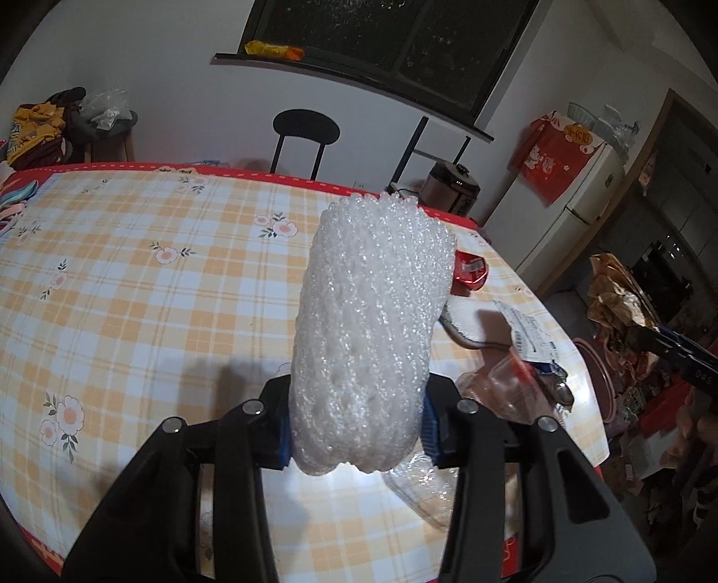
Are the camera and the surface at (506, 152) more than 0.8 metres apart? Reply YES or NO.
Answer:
YES
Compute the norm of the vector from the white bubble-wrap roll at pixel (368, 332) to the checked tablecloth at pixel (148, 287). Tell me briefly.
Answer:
About 0.289 metres.
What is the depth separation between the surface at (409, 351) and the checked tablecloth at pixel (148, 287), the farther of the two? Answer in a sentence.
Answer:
It's 0.157 metres farther away.
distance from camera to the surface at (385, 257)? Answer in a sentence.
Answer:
It's 0.101 metres away.
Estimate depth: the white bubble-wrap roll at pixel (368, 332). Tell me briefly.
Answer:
Roughly 0.090 metres from the viewpoint.
